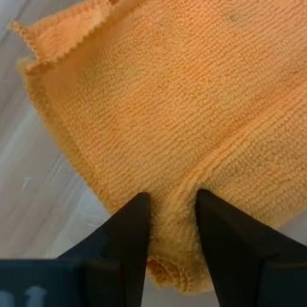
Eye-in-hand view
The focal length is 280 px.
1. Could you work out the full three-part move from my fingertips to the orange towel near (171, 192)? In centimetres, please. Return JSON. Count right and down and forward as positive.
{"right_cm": 0.0, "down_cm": -0.5, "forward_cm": 0.0}
